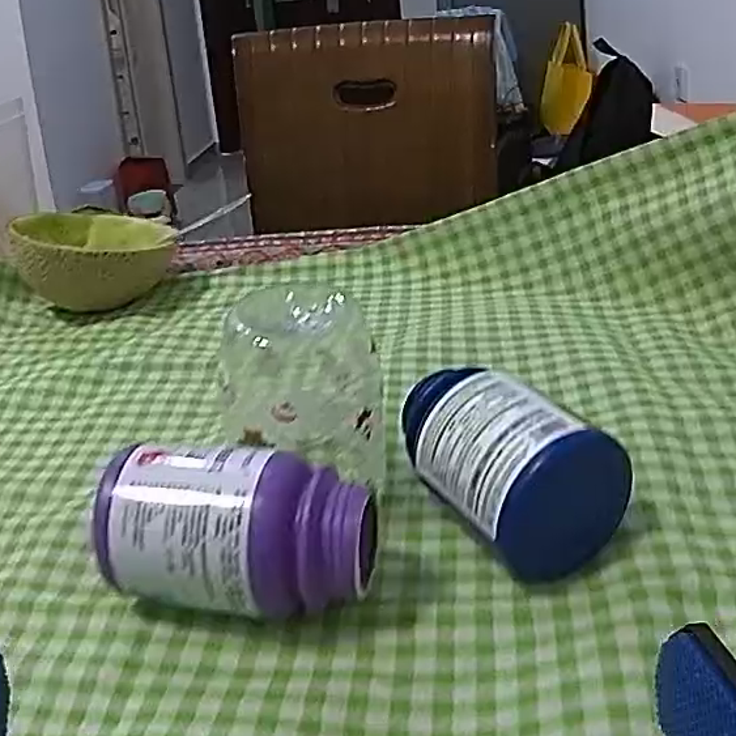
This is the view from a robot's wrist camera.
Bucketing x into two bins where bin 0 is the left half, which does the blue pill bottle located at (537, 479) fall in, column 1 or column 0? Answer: column 1
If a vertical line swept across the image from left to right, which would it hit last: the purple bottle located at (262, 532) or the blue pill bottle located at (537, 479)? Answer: the blue pill bottle
